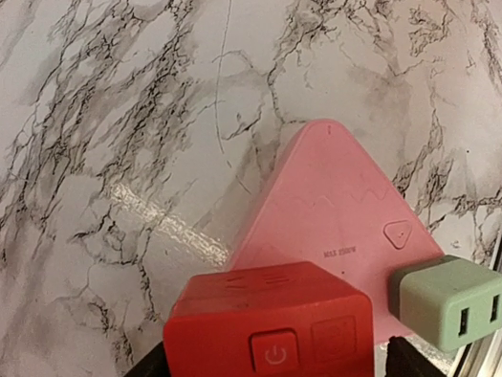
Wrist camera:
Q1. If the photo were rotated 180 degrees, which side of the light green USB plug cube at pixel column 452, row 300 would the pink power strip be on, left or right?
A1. Right

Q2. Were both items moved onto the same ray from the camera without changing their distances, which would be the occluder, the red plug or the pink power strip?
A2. The red plug

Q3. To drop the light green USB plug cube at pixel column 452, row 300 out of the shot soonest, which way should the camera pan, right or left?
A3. Left

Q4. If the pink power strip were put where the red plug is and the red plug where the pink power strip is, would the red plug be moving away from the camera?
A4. Yes

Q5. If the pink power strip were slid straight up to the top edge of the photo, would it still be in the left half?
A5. No

